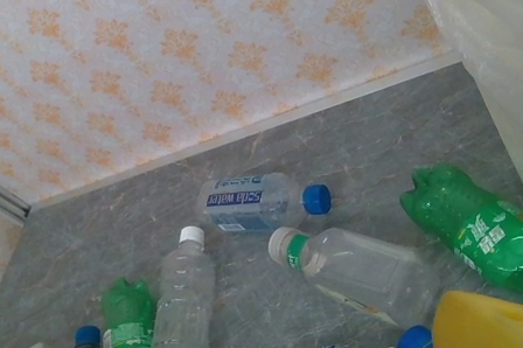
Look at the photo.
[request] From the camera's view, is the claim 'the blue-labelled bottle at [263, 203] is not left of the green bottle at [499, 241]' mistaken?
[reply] Yes.
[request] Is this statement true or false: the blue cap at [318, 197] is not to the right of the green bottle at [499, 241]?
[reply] True.
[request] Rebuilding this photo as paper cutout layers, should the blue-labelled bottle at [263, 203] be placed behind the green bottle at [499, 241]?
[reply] Yes.
